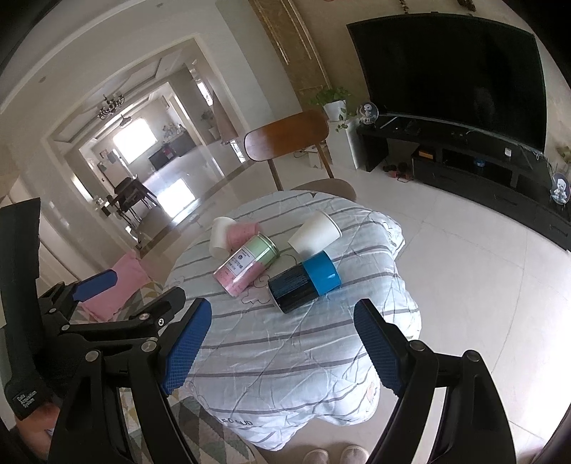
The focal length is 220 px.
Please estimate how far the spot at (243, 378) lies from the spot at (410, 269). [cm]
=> Best guess: 104.6 cm.
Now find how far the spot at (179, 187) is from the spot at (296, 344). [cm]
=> Just about 403.3 cm.
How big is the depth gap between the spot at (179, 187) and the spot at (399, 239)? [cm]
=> Just about 314.8 cm.
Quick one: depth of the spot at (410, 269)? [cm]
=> The spot at (410, 269) sits about 102.9 cm away.
